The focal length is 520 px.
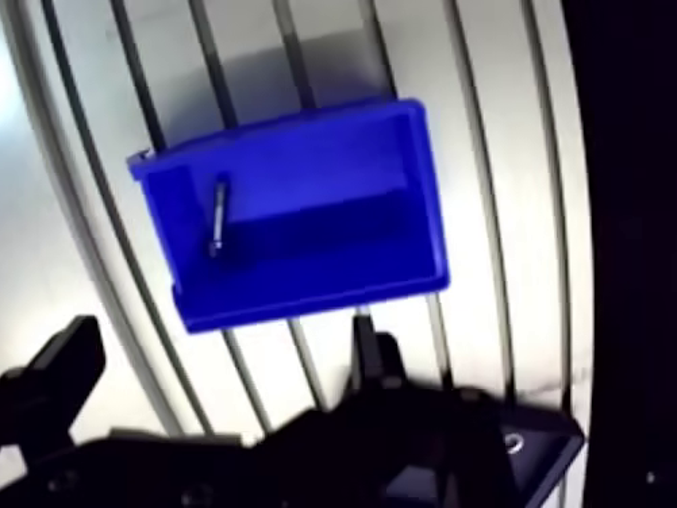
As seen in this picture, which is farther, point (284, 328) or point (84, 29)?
point (284, 328)

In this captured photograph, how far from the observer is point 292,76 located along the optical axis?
11.90 inches

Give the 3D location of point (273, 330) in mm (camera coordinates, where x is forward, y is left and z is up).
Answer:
(369, 47, -55)

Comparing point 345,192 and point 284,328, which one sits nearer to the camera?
point 345,192

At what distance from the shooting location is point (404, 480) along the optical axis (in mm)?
421

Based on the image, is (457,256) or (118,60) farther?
(457,256)

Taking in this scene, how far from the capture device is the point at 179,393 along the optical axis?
39.3cm

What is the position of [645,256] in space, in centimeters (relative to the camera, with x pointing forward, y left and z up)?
(139.2, -94.5, 0.0)

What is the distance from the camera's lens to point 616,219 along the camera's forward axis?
134.0 cm

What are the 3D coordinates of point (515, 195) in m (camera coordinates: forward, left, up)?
(0.331, -0.118, 0.040)

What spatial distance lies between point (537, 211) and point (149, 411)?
1.085 ft

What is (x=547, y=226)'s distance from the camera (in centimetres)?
33.9

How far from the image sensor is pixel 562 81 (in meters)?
0.302

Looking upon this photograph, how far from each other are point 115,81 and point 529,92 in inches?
10.47

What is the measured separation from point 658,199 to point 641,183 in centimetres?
9.1

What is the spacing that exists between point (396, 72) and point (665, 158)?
4.428 ft

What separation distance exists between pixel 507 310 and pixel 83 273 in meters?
0.309

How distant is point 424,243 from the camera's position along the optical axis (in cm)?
30.9

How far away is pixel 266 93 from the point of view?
307mm

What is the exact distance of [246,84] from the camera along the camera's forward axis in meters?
0.304

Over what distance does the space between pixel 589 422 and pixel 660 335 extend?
4.643ft
